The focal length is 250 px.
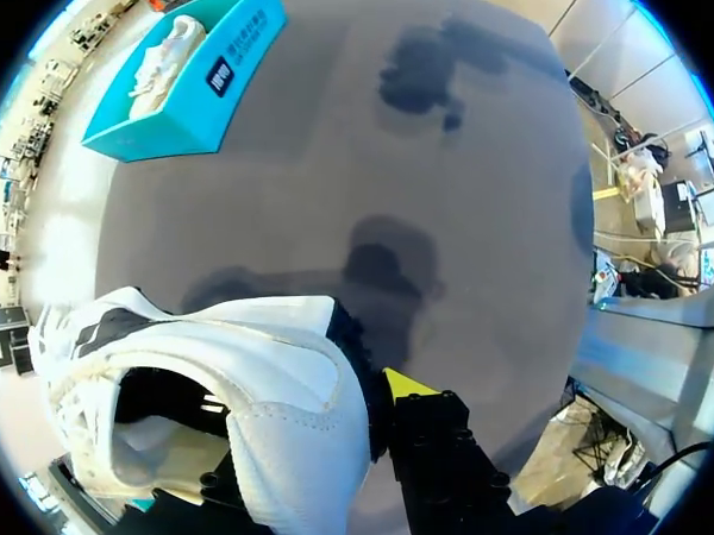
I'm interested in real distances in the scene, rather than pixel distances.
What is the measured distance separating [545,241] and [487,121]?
0.20 meters

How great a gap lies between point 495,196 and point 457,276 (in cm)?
12.8

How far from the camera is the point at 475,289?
302 mm

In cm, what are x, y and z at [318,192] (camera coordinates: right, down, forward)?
(-5.0, -9.8, 31.3)

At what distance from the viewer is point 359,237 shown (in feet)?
1.02

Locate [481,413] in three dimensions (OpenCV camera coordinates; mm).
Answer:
(187, 217, 297)

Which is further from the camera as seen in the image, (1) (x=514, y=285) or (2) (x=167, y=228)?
(2) (x=167, y=228)

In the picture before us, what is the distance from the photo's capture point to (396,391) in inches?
3.37

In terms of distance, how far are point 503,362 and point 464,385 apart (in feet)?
0.22

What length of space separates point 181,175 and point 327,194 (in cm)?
26.2

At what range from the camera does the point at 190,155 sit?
1.064ft

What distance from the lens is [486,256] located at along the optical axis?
0.993 ft

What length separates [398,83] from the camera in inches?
12.26

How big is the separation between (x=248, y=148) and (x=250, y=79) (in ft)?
0.52

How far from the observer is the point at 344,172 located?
0.31m

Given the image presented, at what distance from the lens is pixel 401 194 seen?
0.31m

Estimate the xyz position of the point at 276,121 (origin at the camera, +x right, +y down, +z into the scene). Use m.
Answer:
(-0.120, -0.219, 0.318)

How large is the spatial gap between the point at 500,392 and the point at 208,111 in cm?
59.2

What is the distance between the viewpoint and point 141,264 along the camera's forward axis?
1.067 ft
